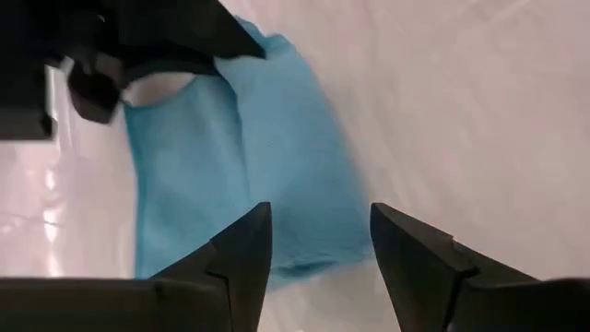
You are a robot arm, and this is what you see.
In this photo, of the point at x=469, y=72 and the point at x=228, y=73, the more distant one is the point at x=228, y=73.
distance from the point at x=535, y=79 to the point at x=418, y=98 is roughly five centimetres
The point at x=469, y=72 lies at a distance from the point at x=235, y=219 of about fifteen centimetres.
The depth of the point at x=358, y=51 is eighteen centimetres.
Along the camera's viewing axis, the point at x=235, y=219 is seventeen centimetres out.
